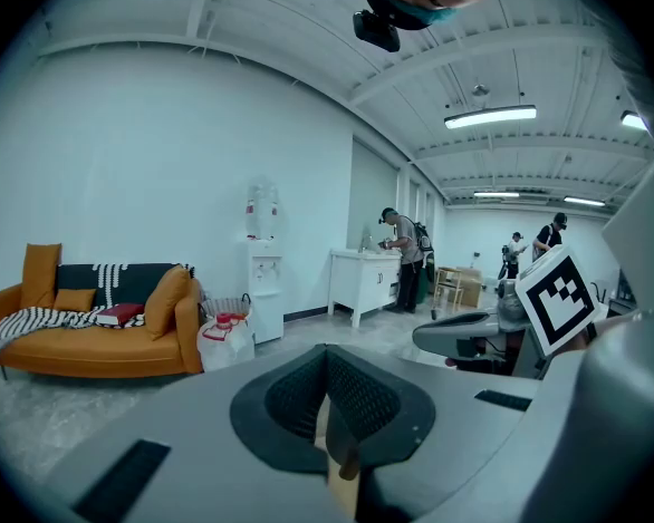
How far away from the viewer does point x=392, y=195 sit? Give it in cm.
303.8 cm.
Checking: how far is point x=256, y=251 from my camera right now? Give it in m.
1.189 m.
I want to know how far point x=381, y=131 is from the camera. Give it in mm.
2200 mm.
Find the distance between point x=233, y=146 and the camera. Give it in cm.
119.5 cm.
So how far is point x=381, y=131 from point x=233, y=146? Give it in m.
2.219 m.
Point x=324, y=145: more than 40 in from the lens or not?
Yes.
